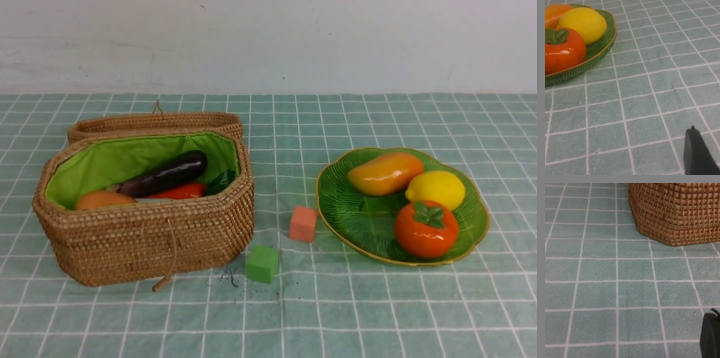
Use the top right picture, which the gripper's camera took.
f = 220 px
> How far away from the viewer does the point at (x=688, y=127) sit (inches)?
10.4 in.
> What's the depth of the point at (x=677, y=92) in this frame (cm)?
30.8 cm.
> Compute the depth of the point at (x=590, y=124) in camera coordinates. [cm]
28.0 cm.
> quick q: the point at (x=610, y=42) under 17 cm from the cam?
No.
